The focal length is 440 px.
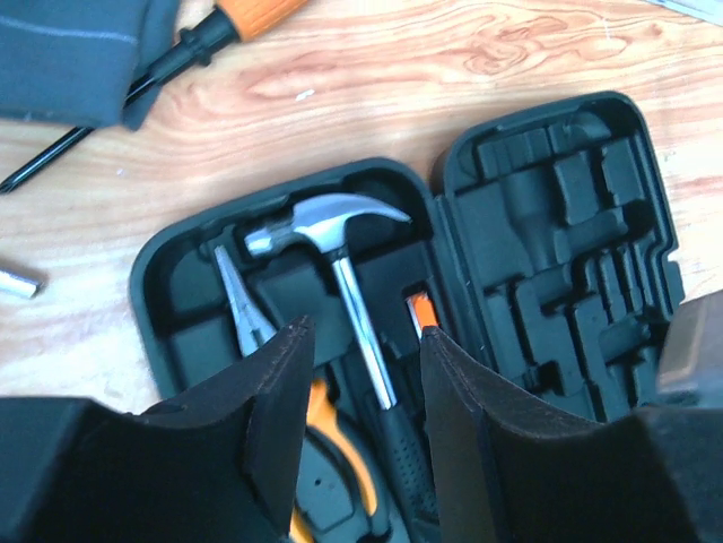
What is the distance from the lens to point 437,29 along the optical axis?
24.9cm

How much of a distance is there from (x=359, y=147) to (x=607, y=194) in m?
0.154

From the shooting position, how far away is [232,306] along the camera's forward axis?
0.659ft

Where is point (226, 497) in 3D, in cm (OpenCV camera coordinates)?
(-2.0, 3.1, 6.2)

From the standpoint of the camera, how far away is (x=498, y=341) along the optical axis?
24.0 centimetres

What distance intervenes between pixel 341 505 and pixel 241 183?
16.8cm

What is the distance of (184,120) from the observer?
208 millimetres

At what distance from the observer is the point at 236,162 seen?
21.7 centimetres

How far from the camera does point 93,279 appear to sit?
0.198 m

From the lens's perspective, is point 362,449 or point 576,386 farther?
point 576,386

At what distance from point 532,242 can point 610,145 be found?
0.077 meters

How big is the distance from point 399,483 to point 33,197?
21.6 cm

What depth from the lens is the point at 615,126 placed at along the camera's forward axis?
0.877ft

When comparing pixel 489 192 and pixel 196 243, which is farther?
pixel 489 192

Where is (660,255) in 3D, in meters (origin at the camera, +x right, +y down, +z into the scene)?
(0.182, -0.013, 0.272)

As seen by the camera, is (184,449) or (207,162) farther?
(207,162)

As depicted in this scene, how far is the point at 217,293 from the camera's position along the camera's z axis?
0.686ft
